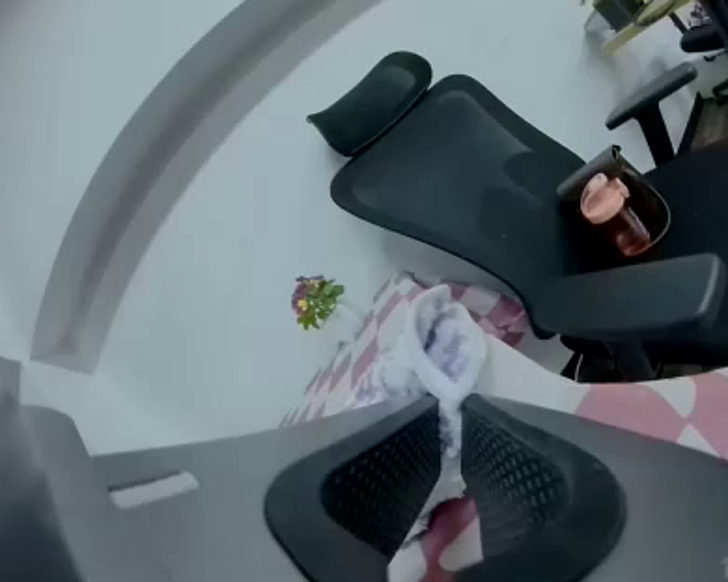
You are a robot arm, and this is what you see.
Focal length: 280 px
Which is further off, the point at x=353, y=90 or the point at x=594, y=226?
=> Probably the point at x=353, y=90.
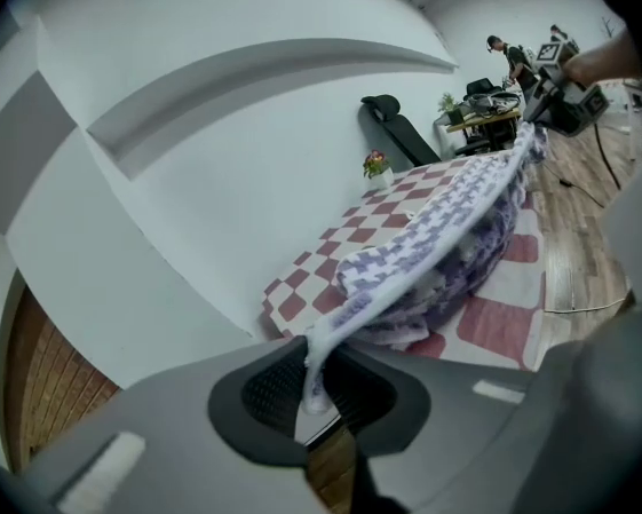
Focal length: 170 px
Which is further off, the point at x=234, y=216 or the point at x=453, y=321?
=> Probably the point at x=234, y=216.
